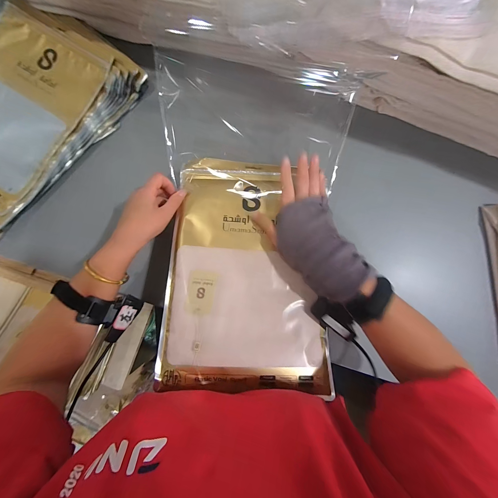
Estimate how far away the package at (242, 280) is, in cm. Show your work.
Opposite edges: (241, 162), (241, 392)
Actual size ≈ 35.2 cm
Apparent size = 392 - 162 = 230 px
Focal length ≈ 240 px
Depth = focal length · actual size / apparent size = 240 · 35.2 / 230 = 36.7 cm
